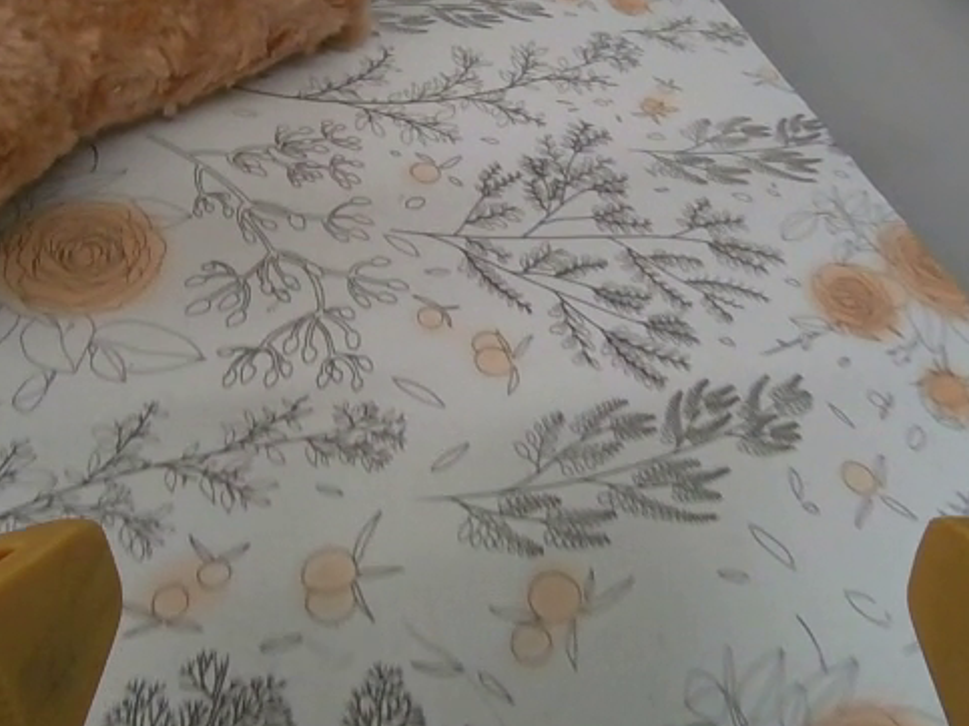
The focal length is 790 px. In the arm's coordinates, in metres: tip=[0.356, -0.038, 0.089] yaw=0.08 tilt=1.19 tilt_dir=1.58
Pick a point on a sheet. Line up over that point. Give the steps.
Sheet: at (504, 396)
Spot straight below the gripper: (439, 712)
Error right in the picture ~ 0.013 m
Error up in the picture ~ 0.072 m
Picture right, in the arm's axes = (cos(yaw), sin(yaw)) = (cos(0.08), sin(0.08)) = (0.997, 0.080)
Picture up, in the arm's axes = (-sin(yaw), cos(yaw)) = (-0.080, 0.997)
Move = error right * picture right + error up * picture up = 0.013 * (0.997, 0.080) + 0.072 * (-0.080, 0.997) = (0.007, 0.073) m
New position = tip + move = (0.356, -0.038) + (0.007, 0.073) = (0.363, 0.035) m
Distance to move = sqrt(0.007**2 + 0.073**2) = 0.073 m
Lined up already (within 0.02 m)? 0.073 >= 0.02, so no
